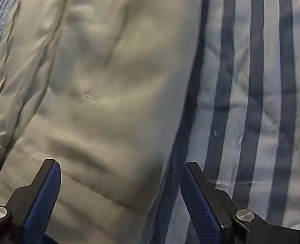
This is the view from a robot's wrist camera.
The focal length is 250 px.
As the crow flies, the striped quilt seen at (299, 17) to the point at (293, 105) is 2.5 inches.
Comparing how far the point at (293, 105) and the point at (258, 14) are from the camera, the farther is the point at (258, 14).
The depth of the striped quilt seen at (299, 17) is 5.7 inches.
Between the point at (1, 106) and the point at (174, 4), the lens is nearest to the point at (174, 4).
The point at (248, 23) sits 6.6 inches from the camera.
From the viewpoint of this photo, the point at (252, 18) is 6.5 inches away.
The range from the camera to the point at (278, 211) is 5.3 inches.
